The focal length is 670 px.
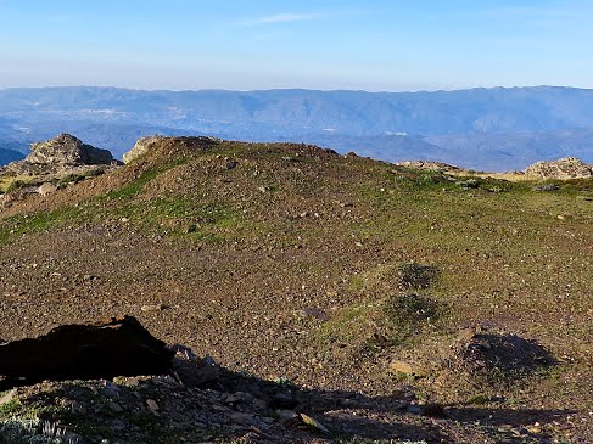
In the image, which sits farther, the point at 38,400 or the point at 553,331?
the point at 553,331

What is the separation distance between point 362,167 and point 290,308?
16.1 m

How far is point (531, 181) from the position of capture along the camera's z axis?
50318 mm

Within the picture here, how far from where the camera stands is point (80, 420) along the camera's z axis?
28.6 feet

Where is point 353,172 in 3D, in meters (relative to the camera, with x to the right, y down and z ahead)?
(2.68, -2.51, 33.44)

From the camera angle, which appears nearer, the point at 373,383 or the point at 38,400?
the point at 38,400

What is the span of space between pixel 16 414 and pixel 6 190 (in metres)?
33.7

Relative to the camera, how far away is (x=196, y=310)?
19395mm

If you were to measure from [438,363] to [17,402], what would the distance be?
368 inches

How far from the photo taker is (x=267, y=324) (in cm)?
1830

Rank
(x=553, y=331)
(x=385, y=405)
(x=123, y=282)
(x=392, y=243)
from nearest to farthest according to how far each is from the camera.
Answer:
(x=385, y=405)
(x=553, y=331)
(x=123, y=282)
(x=392, y=243)

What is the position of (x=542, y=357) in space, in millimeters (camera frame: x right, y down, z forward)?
(5257, 2870, 16111)

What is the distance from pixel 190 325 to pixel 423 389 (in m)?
6.61

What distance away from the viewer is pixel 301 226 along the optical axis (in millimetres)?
26898

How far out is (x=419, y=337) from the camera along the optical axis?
17.2 meters

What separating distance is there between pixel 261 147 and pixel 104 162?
67.6ft

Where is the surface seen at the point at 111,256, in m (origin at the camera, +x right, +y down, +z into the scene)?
(-6.77, 1.26, 23.89)

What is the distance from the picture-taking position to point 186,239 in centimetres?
2561

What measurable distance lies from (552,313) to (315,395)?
28.4 feet

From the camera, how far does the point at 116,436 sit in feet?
28.6

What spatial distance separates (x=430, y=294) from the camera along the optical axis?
2028cm

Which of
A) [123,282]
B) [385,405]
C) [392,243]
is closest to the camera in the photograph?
[385,405]

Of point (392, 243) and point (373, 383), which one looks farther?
point (392, 243)
